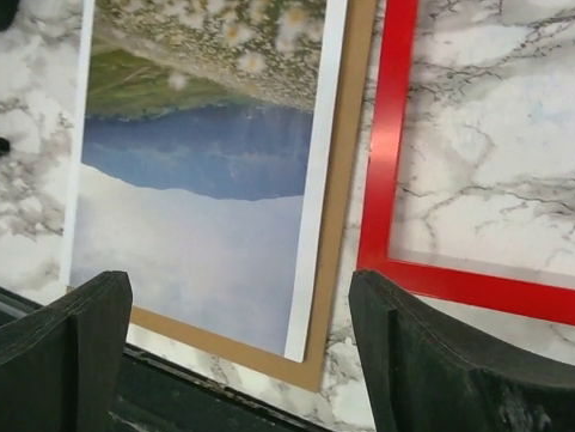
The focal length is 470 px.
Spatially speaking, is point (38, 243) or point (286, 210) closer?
point (286, 210)

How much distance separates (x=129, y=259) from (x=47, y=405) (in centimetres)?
38.4

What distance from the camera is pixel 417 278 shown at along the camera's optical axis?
312 millimetres

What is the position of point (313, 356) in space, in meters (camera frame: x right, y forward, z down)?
(0.020, 0.364, 0.108)

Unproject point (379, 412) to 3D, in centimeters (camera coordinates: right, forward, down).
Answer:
(2.3, 12.0, 5.0)

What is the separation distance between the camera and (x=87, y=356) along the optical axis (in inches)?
4.33

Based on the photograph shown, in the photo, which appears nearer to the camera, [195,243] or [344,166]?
[344,166]

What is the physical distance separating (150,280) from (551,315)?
330 millimetres

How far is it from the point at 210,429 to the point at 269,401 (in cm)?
7.2

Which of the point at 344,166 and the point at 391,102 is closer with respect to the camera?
the point at 391,102

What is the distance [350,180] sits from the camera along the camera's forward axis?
352 millimetres

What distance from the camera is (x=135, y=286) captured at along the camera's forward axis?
45.2 centimetres

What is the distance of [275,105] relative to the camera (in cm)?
37.7

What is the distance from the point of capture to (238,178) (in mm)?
394

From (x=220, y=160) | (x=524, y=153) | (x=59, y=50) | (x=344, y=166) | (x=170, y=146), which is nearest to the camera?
(x=524, y=153)

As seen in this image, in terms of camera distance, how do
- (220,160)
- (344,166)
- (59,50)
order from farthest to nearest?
1. (59,50)
2. (220,160)
3. (344,166)

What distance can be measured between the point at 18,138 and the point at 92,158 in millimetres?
138

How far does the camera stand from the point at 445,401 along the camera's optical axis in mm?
79

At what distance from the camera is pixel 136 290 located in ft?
1.480

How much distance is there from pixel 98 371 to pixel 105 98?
0.411 meters

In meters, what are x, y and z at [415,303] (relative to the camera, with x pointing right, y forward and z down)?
(0.030, 0.112, 0.021)

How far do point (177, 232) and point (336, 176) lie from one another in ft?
0.531

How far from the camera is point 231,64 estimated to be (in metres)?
0.396
